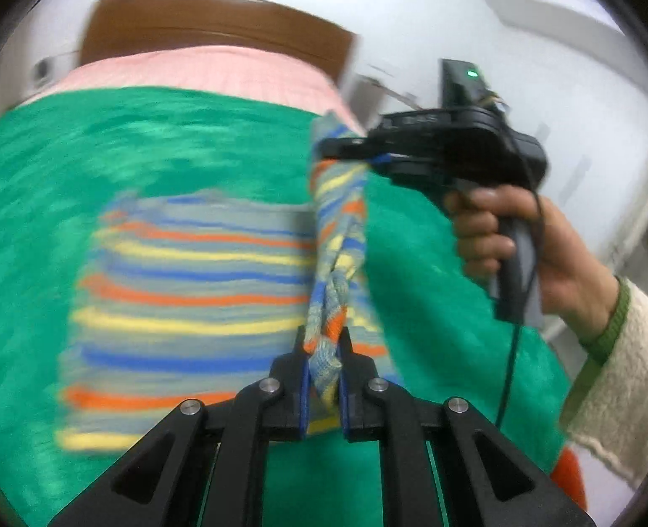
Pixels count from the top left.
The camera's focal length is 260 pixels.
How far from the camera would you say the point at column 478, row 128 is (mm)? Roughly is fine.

124

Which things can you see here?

A striped cloth, a green blanket, pink bedding, a wooden headboard, black gripper jaws, and a hand holding a black handheld device with a cable.

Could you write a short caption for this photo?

Two black grippers, one of them hand-held, handle a striped cloth over a green-covered bed.

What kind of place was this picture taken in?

A bedroom, at a bed

